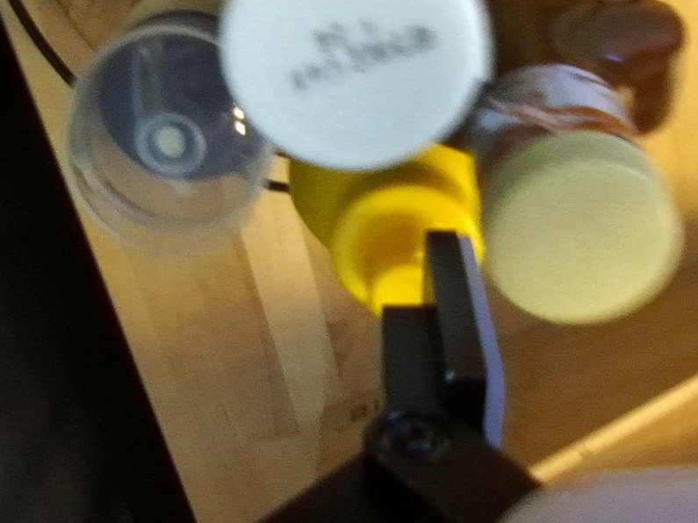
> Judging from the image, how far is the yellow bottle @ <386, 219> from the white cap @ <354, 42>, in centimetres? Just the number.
8.8
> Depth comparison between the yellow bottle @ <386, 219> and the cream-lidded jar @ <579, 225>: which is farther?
yellow bottle
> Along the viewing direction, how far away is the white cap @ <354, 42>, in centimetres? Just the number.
14.1
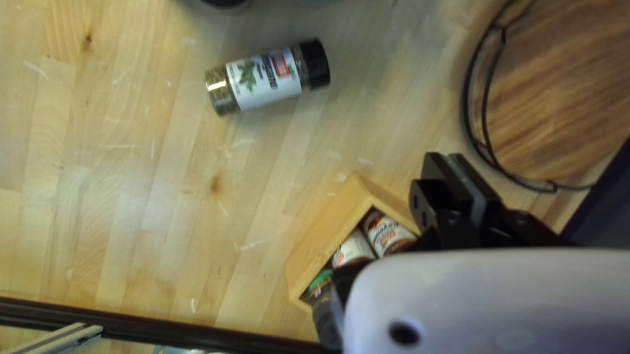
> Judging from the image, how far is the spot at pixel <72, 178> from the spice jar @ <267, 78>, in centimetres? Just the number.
22.5
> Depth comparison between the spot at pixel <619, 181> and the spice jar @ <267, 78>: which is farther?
spot at pixel <619, 181>
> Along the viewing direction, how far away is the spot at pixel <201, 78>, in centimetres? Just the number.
33.0
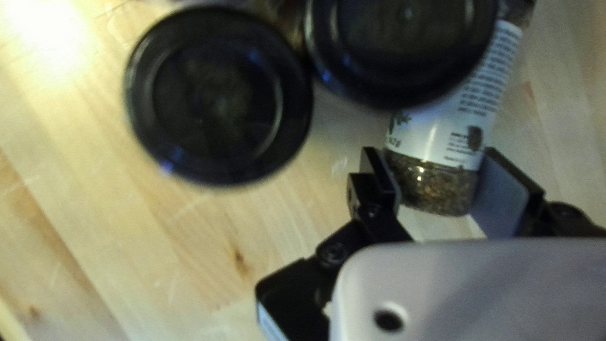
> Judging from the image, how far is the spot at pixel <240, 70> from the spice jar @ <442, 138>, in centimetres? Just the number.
9.1
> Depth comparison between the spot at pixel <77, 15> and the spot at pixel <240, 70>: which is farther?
spot at pixel <77, 15>
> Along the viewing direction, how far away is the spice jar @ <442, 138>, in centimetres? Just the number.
13.2
